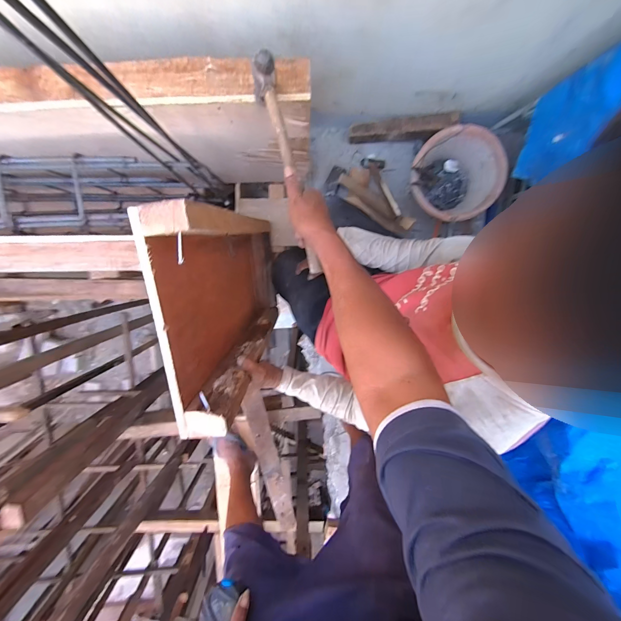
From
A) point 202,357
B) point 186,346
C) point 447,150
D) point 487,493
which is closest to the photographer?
point 487,493

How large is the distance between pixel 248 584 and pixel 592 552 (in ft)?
2.06

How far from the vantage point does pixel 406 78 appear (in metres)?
0.69

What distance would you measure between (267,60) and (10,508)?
108.2cm

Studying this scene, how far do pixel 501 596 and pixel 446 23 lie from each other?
82.3cm

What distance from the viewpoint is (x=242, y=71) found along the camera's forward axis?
19.04 inches

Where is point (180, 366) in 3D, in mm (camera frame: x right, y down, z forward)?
(-179, 77, 385)

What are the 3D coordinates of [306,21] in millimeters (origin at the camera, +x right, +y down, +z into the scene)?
(-7, -545, 526)

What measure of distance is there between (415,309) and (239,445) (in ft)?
2.74

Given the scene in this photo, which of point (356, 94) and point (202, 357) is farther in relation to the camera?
point (356, 94)

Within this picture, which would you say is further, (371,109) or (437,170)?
(437,170)

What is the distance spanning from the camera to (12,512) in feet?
2.17

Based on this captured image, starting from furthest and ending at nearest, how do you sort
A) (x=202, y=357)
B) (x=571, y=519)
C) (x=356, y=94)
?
(x=356, y=94), (x=571, y=519), (x=202, y=357)

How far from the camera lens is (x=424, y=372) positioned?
0.30 m

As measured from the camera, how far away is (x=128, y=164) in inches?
22.24

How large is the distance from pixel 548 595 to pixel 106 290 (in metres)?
1.24

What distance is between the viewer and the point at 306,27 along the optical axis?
53.9 centimetres

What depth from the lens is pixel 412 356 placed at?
0.30 meters

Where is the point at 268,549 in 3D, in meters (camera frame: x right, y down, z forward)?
(-0.106, 0.599, 0.699)

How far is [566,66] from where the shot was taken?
65.0 cm

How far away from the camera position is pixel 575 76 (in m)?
0.57

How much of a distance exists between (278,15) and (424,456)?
0.75m
